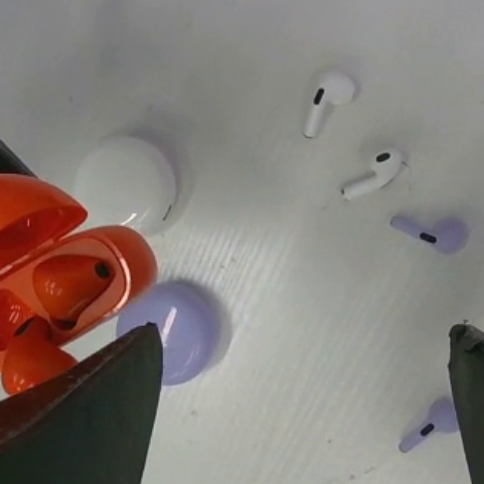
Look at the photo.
Question: In the camera view, does sliding the red earbud near column 68, row 281 away from the lavender earbud near column 440, row 420 mean moving it right or left?
Answer: Left

Question: In a copy of this image mirrored top-to-bottom, is the red earbud near column 68, row 281 to the left or right of the lavender earbud near column 440, row 420?
Answer: Left

Question: From which side should air be blown at the charging case near column 20, row 220 to move it away from the photo's middle, left or right?
Answer: Right

Question: If you set aside whichever of the red earbud near column 68, row 281 and the lavender earbud near column 440, row 420 is farther from the camera, is the lavender earbud near column 440, row 420 what remains?
Answer: No

Question: If this photo were turned upside down, which would then appear lower in it: the red earbud near column 68, row 281 or the lavender earbud near column 440, row 420?
Answer: The red earbud

